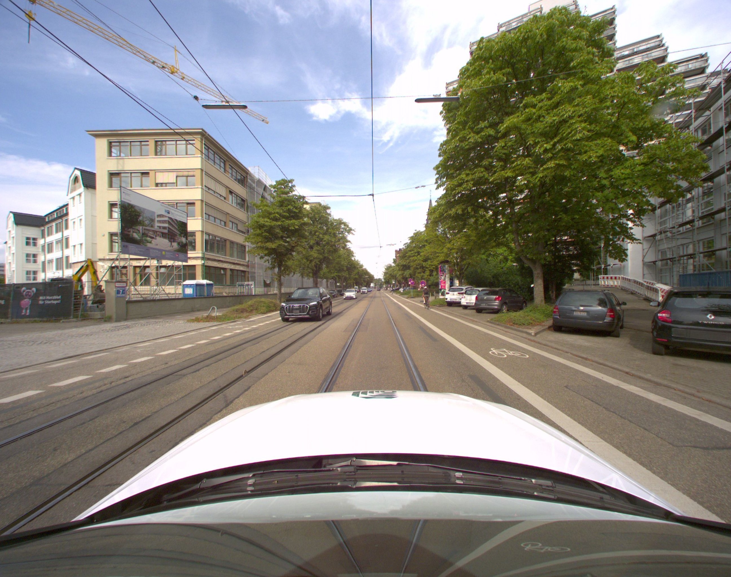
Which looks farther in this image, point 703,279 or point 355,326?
point 703,279

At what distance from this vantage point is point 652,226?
72.0 ft

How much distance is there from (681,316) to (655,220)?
77.3 ft

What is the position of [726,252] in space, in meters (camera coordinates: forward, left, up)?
(14.93, -19.42, 1.87)

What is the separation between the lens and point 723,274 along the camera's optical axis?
1270cm

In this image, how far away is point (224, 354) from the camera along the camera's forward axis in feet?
21.5

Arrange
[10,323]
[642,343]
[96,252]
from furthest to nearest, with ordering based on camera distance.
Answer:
[96,252] → [10,323] → [642,343]

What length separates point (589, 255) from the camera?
17356 millimetres

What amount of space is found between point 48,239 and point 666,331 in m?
100

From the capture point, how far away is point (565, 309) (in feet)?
28.2

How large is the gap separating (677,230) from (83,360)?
3463 cm

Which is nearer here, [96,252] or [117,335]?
[117,335]

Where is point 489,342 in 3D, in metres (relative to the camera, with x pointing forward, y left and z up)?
(7.60, -3.31, -1.53)

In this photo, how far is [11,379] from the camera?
4.99 metres

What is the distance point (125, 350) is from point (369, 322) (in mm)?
8116

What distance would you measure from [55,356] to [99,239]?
38.1m

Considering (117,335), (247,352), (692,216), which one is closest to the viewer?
(247,352)

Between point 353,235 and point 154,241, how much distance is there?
906 inches

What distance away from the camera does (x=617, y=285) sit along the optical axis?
895 inches

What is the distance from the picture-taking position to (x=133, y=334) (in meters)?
10.6

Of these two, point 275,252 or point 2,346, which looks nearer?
point 2,346

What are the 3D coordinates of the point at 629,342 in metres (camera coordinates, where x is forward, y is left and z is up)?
(7.47, -7.07, -1.50)

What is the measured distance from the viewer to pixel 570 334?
8712 mm
